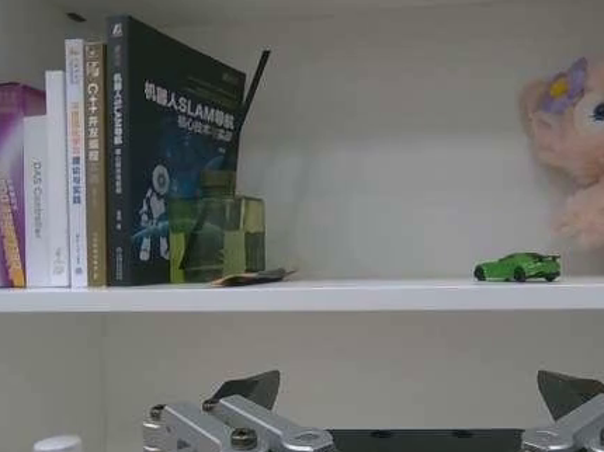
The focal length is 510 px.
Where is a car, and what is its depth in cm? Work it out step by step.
Location: (519, 267)
Endpoints: (475, 267), (559, 267)
Span in the image = 559 − 475 = 84 px
Actual span ≈ 7.6 cm
Depth = focal length × actual span ÷ span in the image = 510 × 7.6 ÷ 84 = 46.1 cm
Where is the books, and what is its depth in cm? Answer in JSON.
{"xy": [113, 156], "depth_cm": 51.1}
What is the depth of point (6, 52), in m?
0.569
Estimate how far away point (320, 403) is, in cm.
68.0
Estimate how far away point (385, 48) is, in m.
0.651
